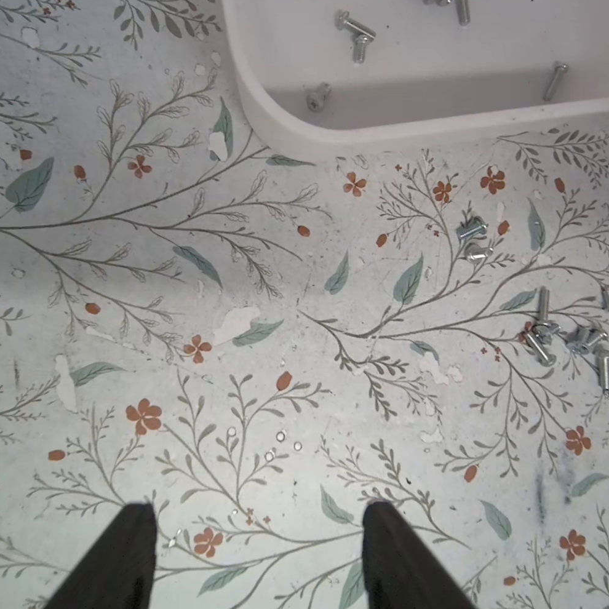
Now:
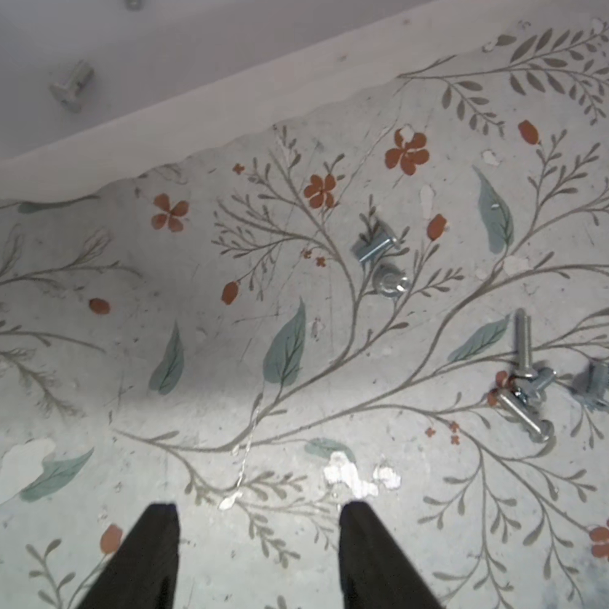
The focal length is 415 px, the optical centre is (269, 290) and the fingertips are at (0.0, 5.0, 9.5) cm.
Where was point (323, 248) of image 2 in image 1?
[438, 225]
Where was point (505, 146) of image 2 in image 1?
[546, 190]
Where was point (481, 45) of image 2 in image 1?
[541, 130]
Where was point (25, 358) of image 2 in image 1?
[252, 254]
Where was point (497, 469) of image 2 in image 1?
[519, 381]
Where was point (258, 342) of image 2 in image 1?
[393, 273]
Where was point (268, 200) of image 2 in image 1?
[412, 190]
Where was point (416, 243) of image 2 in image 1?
[491, 235]
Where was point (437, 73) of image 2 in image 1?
[515, 140]
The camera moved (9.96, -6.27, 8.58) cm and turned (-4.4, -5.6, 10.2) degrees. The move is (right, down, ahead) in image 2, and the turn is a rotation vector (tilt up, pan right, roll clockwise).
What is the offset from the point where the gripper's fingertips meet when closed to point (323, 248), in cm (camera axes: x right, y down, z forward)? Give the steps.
Match in image 1: (438, 225)
Lens distortion: small
Without the rotation = (438, 225) rotated by (4.4, 5.6, -10.2) degrees = (473, 154)
Parallax in x = 473 - 323 = 150 px
Pixels from centre = 473 - 269 = 204 px
Depth = (focal length * move right - pixels from centre * move ahead) / parallax = (415 * 9.96 - 204 * 8.58) / 150 = (4133.4 - 1750.32) / 150 = 2383.08 / 150 = 15.9 cm
Right of the camera = (x - centre x) * depth / focal length = (323 - 269) * 15.9 / 415 = 2.1 cm
Down from the camera = (y - centre y) * depth / focal length = (248 - 290) * 15.9 / 415 = -1.6 cm
From the fingertips = (right, down, depth) - fingertips = (2.1, -1.6, 15.9) - (0.0, 5.0, 9.5) = (2.1, -6.6, 6.4) cm
Would closing now pinch that exact spot? no
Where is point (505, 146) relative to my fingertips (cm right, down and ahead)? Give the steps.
Match in image 1: (546, 190)
Lens distortion: small
Without the rotation = (546, 190) rotated by (4.4, 5.6, -10.2) degrees = (590, 90)
Parallax in x = 590 - 505 = 85 px
Pixels from centre = 590 - 269 = 321 px
Depth = (focal length * move right - pixels from centre * move ahead) / parallax = (415 * 9.96 - 321 * 8.58) / 85 = (4133.4 - 2754.18) / 85 = 1379.22 / 85 = 16.2 cm
Right of the camera ≈ 9.3 cm
Down from the camera ≈ -5.3 cm
From the fingertips = (right, down, depth) - fingertips = (9.3, -5.3, 16.2) - (0.0, 5.0, 9.5) = (9.3, -10.3, 6.7) cm
Would closing now pinch that exact spot? no
